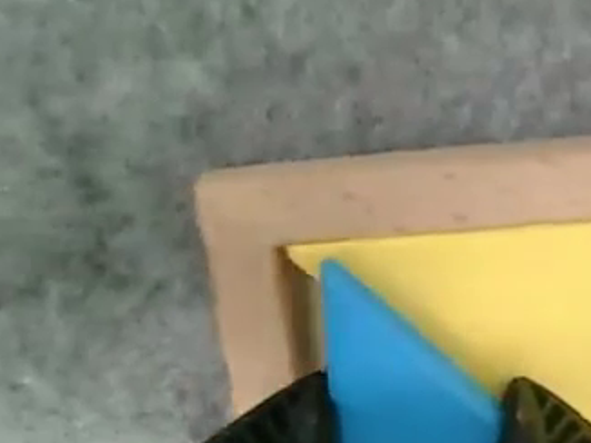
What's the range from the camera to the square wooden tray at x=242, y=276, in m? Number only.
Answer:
0.121
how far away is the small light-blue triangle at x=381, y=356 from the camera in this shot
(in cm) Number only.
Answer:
11.4
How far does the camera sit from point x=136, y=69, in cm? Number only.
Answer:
11.7
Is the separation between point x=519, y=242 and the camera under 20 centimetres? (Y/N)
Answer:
Y
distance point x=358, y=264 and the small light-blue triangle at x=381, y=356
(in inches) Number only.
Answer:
0.5
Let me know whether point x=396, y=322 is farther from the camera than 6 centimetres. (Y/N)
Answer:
Y
